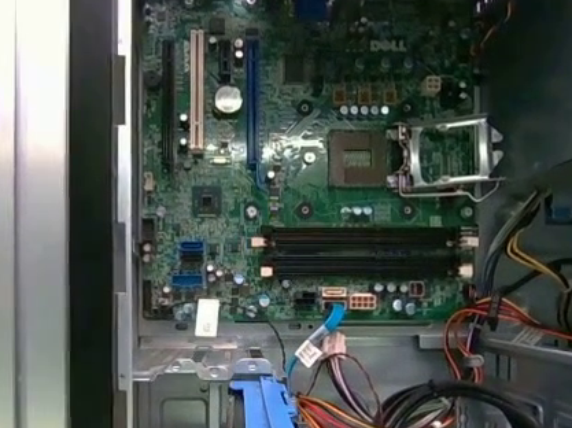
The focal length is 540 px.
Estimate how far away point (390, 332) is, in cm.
40.6
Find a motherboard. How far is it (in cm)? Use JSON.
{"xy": [276, 210], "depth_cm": 39.6}
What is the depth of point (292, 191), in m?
0.40
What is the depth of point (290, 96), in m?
0.40
